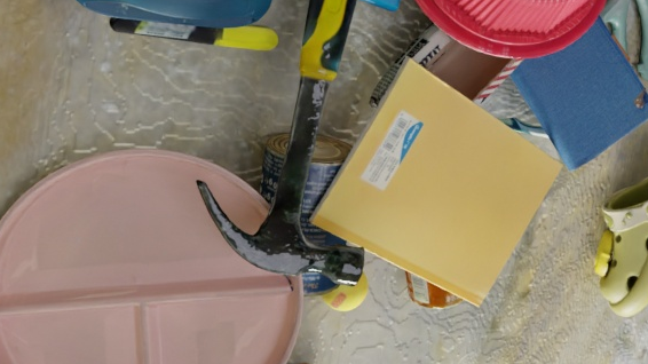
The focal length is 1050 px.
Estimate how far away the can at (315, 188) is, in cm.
82.3
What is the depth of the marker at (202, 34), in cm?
77.5
